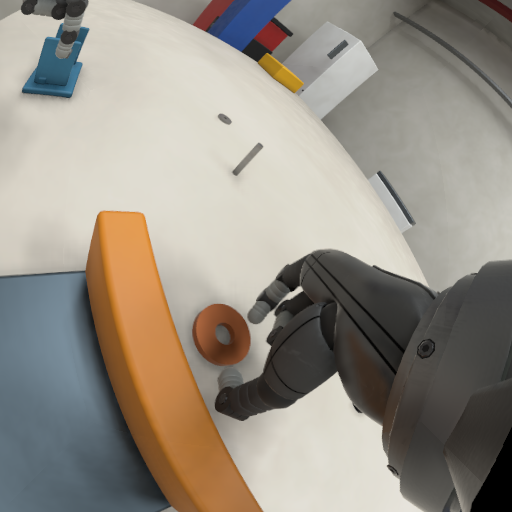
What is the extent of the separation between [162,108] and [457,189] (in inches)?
129.48

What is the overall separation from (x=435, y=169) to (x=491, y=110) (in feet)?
4.166

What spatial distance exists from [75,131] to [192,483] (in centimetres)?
25.3

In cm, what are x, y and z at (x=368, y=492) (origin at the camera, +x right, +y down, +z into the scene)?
(12.1, 25.4, 15.4)

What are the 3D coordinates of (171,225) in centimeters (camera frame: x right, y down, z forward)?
(-6.6, -2.4, 18.4)

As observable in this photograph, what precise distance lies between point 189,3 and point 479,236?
13.698 ft

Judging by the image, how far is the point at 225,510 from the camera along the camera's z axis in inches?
1.99

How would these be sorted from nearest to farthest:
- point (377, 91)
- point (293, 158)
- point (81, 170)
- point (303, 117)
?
point (81, 170) → point (293, 158) → point (303, 117) → point (377, 91)

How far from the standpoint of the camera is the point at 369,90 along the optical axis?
9.221ft

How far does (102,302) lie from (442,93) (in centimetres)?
392.6

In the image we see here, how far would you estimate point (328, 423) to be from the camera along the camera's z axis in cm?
17.9

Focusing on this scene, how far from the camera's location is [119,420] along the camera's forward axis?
0.087m

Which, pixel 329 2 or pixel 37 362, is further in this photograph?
pixel 329 2

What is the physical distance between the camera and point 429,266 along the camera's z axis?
2529 mm

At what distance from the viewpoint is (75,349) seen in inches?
3.60

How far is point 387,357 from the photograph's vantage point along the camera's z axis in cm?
4.8

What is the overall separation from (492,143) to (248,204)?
352.8 cm

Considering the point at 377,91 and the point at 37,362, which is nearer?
the point at 37,362

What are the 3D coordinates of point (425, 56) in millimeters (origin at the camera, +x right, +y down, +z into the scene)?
(2457, -2892, 2089)

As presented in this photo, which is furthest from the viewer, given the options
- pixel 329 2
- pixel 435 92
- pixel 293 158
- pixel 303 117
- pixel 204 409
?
pixel 435 92

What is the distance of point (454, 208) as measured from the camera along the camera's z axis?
2259mm

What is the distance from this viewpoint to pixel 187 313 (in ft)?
0.511
